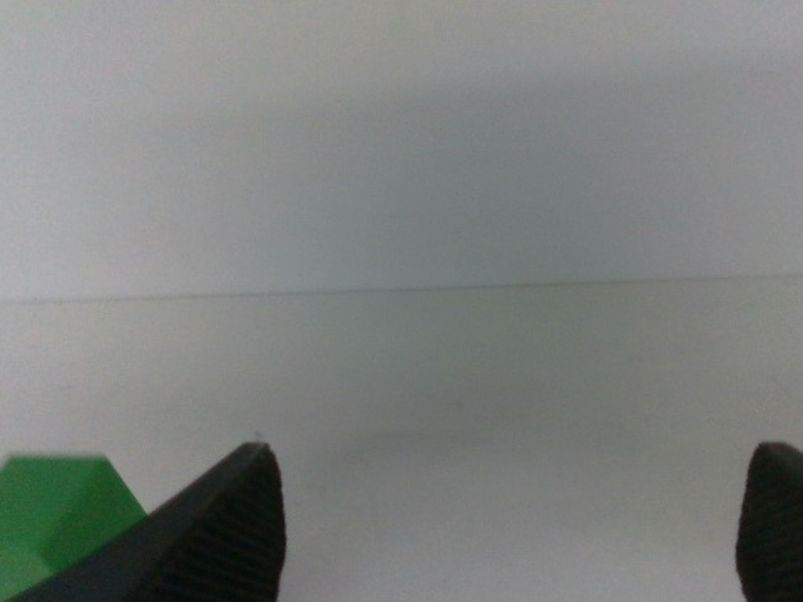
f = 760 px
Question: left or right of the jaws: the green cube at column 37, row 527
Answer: left

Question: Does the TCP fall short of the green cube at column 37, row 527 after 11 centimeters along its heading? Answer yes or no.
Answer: yes

